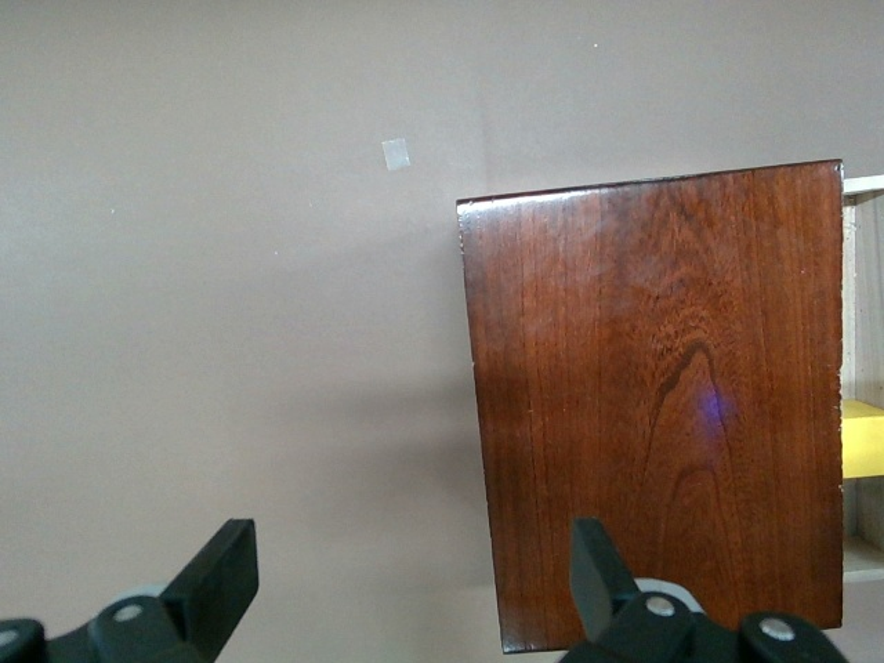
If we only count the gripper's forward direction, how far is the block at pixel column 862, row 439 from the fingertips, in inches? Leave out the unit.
9.4
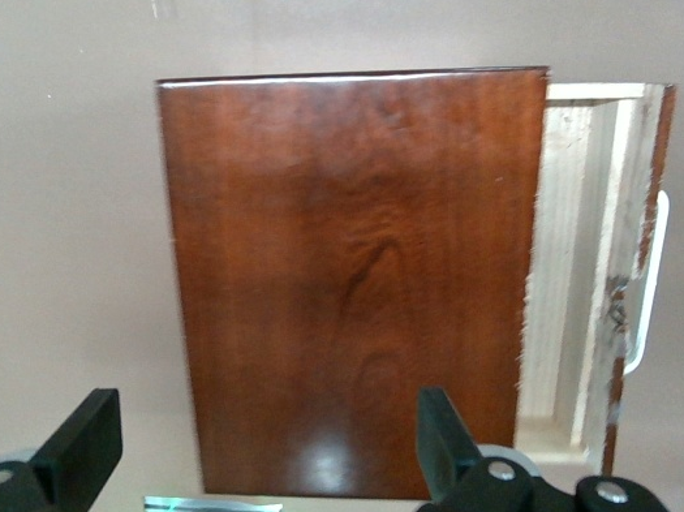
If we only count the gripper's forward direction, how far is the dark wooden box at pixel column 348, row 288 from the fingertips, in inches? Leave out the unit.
8.0
